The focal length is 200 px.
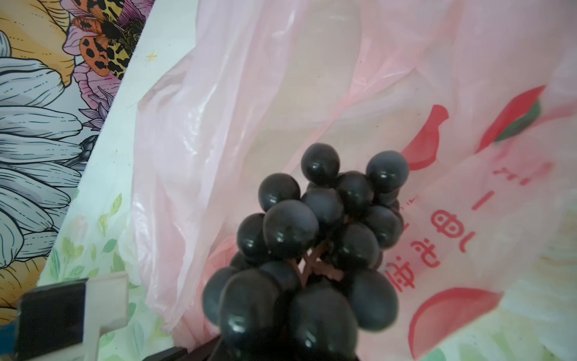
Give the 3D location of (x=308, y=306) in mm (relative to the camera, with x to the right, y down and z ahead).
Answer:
(8, 34, 65)

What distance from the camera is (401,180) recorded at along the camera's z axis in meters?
0.09

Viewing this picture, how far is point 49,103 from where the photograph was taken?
320 mm

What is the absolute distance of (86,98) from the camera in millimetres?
356

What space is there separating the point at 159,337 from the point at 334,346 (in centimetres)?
25.9

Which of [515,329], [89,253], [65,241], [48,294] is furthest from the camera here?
[65,241]

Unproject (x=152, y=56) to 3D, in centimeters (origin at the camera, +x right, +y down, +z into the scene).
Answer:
(-20.5, -19.8, 31.8)

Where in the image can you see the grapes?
[308,241]

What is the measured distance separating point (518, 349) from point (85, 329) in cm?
27.6

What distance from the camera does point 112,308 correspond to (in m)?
0.12

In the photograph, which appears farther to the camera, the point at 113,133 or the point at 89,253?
the point at 113,133

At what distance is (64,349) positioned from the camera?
107 mm

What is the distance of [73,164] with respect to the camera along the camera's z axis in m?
0.36

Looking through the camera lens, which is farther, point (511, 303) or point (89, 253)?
point (89, 253)

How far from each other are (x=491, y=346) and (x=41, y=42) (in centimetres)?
60.8

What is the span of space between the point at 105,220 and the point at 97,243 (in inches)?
1.24

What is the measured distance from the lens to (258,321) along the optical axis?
0.199 ft

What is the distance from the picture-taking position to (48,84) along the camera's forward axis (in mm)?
313
